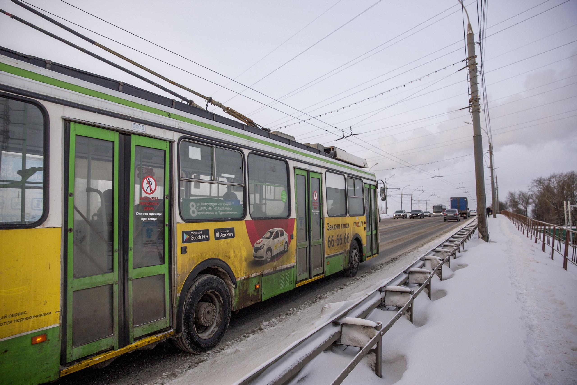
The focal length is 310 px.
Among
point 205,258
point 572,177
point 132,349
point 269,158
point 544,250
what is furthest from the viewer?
point 572,177

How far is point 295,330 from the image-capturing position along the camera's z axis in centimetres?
454

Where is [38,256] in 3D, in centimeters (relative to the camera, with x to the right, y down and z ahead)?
(-210, 54, 261)

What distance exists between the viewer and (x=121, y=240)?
323 centimetres

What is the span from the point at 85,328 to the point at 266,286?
282 cm

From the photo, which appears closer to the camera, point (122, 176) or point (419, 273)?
point (122, 176)

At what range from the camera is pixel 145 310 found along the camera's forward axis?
3367mm

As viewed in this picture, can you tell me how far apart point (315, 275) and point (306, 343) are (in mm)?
4045

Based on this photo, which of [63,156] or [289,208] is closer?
[63,156]

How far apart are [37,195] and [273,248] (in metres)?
3.51

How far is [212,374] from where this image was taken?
339cm

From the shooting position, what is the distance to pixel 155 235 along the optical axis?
3570 millimetres

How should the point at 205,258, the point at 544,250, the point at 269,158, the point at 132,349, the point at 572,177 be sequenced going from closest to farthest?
the point at 132,349 → the point at 205,258 → the point at 269,158 → the point at 544,250 → the point at 572,177

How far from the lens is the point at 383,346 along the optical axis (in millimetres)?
3482

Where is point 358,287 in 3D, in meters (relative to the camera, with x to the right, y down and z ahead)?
(1.65, 2.24, 7.38)

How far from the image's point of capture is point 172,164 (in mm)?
3824

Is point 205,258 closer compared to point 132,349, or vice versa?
point 132,349

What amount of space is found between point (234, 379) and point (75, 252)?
1948 mm

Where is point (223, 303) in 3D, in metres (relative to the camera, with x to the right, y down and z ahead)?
(-0.90, 1.53, 4.29)

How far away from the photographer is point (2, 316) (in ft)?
7.80

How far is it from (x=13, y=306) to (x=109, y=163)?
57.3 inches

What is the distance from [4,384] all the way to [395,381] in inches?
125

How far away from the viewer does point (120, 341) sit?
3.12 metres
